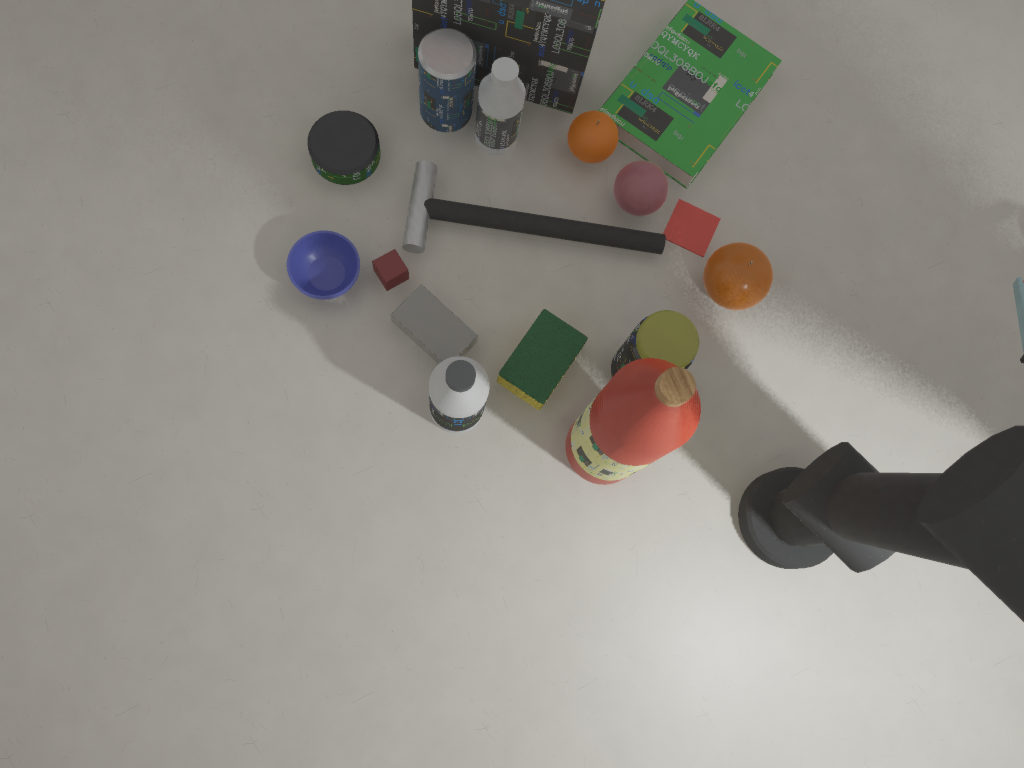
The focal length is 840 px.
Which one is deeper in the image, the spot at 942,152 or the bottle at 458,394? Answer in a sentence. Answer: The spot at 942,152 is further.
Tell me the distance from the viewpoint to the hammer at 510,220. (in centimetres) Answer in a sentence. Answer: Its depth is about 101.1 centimeters.
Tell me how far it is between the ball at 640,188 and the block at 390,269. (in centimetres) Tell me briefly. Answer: Estimated: 31.0 centimeters.
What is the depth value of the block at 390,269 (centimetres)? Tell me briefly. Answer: About 97.6 centimeters.
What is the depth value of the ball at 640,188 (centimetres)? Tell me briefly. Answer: Roughly 99.5 centimeters.
